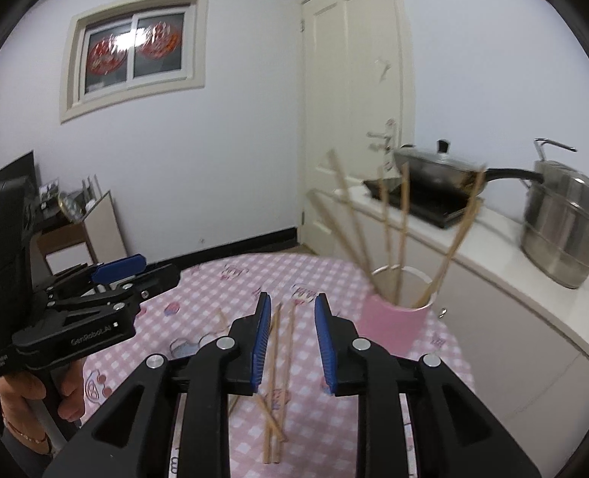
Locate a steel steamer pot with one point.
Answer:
(561, 226)

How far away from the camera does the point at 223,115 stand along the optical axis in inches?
52.83

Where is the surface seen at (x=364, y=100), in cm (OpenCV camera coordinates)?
(35.8, -71.0, 101.9)

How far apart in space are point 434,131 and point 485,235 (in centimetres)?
53.4

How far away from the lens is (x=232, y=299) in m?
0.374

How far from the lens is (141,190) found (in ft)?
4.190

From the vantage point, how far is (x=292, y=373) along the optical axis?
0.827 ft

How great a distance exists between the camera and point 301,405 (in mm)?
212

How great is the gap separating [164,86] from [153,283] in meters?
1.536

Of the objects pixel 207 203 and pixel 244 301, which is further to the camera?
pixel 207 203

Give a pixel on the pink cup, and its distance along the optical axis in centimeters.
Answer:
(391, 321), 21.4 centimeters

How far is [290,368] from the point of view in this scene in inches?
10.23

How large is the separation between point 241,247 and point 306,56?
151.9 cm

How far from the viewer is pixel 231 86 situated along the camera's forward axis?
4.180 ft

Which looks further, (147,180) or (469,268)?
(147,180)

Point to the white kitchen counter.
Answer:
(497, 237)

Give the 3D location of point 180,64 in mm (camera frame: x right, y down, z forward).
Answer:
(-753, -1170, 1108)

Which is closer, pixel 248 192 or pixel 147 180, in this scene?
pixel 147 180

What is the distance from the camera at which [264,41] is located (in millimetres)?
1202

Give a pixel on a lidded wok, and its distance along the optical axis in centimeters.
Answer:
[436,169], 47.9 centimeters

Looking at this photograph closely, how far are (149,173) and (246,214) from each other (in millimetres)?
780
